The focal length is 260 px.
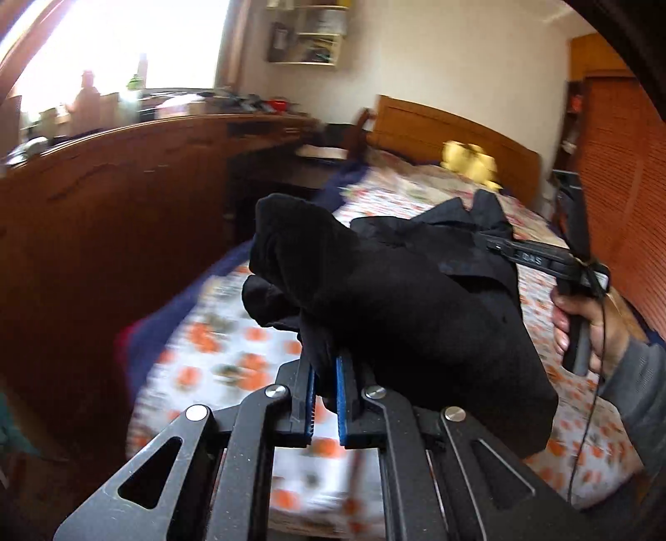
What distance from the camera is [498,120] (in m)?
1.389

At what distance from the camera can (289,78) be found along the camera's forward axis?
159.5 centimetres

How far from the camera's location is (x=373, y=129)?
1.626m

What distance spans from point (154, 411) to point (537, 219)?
1.993m

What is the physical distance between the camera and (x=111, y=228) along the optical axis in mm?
468

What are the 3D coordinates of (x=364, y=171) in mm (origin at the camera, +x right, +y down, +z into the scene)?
(172, -506, 1124)

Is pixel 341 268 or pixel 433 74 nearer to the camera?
pixel 341 268

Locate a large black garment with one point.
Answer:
(400, 300)

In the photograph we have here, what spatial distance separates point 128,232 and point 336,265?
0.698 meters

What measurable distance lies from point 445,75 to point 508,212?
3.829 feet

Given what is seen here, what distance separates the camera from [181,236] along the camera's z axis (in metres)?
0.754

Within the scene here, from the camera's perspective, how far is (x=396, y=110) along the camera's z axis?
153.7 centimetres

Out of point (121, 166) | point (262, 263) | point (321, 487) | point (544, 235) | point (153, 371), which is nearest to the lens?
point (262, 263)

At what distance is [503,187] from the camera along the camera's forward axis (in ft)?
4.870

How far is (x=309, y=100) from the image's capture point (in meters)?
1.689

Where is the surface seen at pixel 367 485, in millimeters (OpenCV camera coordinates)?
(34, 174, 165)

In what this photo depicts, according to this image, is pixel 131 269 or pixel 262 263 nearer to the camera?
pixel 262 263

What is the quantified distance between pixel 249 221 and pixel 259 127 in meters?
0.480
